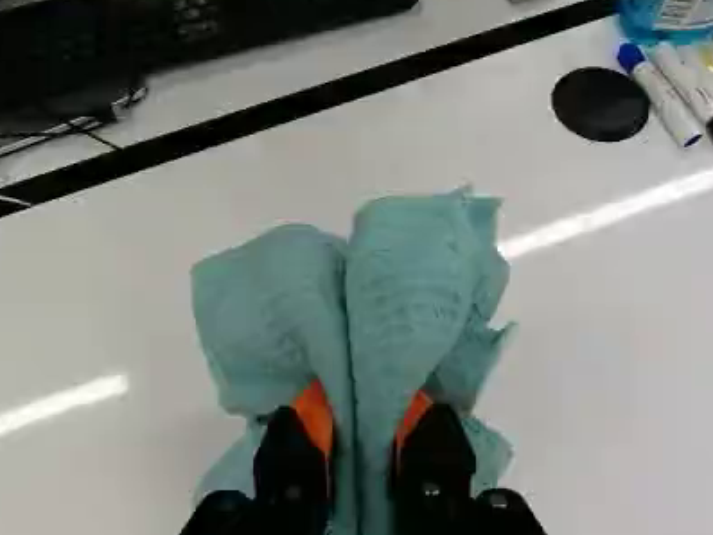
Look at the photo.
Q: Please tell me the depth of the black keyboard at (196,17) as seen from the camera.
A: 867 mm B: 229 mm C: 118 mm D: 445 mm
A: D
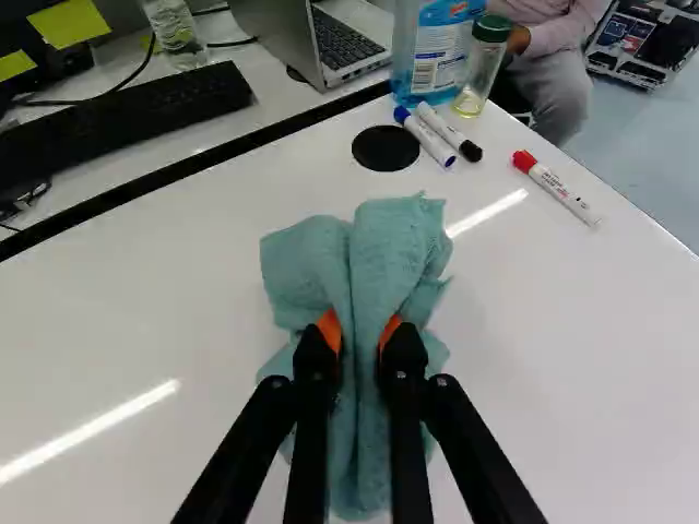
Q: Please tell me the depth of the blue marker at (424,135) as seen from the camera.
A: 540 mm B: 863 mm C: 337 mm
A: C
